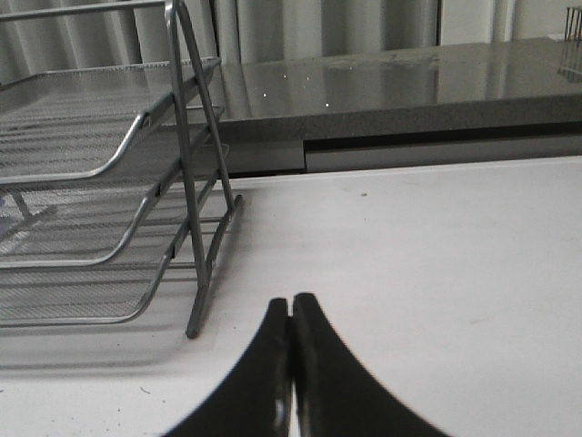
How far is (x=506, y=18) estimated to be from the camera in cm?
117.5

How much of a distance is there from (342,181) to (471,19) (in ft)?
2.637

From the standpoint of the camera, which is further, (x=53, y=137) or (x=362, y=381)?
(x=53, y=137)

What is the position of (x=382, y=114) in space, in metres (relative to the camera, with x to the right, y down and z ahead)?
(0.137, -0.137, 0.654)

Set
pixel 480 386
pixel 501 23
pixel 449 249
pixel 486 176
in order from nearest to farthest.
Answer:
pixel 480 386, pixel 449 249, pixel 486 176, pixel 501 23

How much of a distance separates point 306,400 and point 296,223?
486 millimetres

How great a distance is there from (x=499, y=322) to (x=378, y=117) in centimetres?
36.3

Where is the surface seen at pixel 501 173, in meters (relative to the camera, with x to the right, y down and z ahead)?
(0.303, -0.049, 0.640)

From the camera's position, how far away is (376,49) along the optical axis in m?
1.250

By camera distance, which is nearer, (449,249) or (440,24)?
(449,249)

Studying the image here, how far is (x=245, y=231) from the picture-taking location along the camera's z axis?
55.5cm

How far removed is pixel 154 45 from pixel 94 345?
0.949 m

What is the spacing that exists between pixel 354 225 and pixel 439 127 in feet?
0.749

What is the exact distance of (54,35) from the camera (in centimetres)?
117.2

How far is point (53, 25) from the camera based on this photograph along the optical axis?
1159mm

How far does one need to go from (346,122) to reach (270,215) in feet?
0.622

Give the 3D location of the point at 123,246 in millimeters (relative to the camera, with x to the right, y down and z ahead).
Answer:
(-119, 28, 325)

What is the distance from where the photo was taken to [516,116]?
646 millimetres

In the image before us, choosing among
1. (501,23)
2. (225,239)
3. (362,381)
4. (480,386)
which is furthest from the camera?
(501,23)

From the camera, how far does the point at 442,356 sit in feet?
1.146

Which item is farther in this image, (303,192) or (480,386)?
(303,192)

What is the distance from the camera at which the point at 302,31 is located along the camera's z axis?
1222 millimetres

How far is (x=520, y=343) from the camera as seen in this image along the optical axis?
1.161ft
